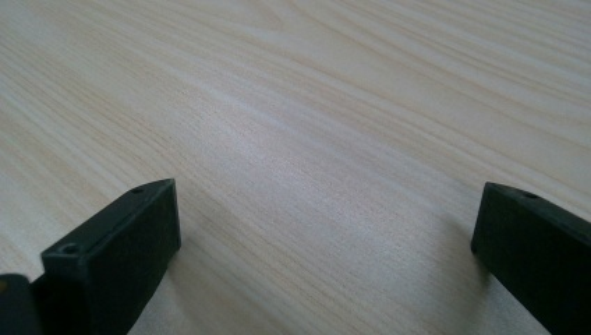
Estimate, in the real 3D scene, the distance from the spot at (484, 228) to the spot at (218, 53). I need it in cm.
12.2
How far is the spot at (237, 159) to the spot at (52, 30) (cm)?
11.7
Estimate how far from the lens the spot at (166, 228) is. I need it in cm.
7.6
From the camera, how far is the spot at (484, 228) (cm)?
8.0
Of the spot at (382, 229) and the spot at (52, 30), which lies nearer to the camera?
spot at (382, 229)
